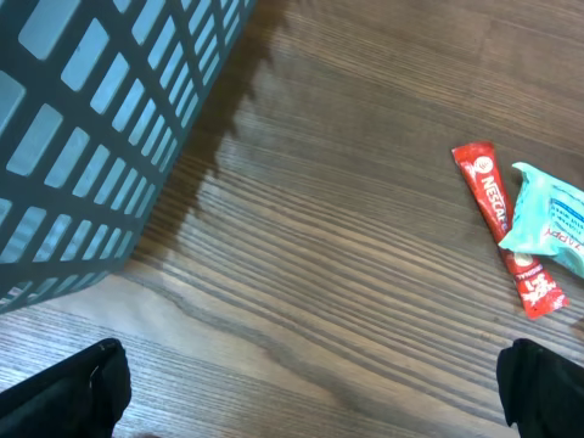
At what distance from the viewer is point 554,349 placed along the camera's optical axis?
1.023 ft

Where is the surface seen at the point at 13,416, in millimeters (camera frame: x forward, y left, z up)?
(65, 43, -31)

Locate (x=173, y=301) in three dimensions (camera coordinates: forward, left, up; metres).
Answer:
(0.327, 0.095, -0.067)

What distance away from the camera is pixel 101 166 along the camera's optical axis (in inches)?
8.32

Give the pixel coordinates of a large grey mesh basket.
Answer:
[51,145]

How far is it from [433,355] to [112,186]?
0.267 metres

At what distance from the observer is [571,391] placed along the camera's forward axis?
0.226 ft

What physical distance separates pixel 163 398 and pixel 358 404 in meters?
0.154

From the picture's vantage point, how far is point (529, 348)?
8.5 cm

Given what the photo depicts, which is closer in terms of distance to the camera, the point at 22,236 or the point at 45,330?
the point at 22,236

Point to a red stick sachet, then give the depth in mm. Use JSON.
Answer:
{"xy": [489, 200], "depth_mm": 319}

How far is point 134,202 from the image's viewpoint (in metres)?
0.277

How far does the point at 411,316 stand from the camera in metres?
0.320

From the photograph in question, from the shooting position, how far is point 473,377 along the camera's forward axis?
0.311m

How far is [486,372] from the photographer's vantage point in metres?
0.311

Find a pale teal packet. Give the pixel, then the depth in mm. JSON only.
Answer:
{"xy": [568, 225], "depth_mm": 290}

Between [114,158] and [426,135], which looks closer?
[114,158]

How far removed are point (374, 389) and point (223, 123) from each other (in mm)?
256

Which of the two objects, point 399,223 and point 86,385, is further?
point 399,223

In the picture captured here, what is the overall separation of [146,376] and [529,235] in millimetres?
321
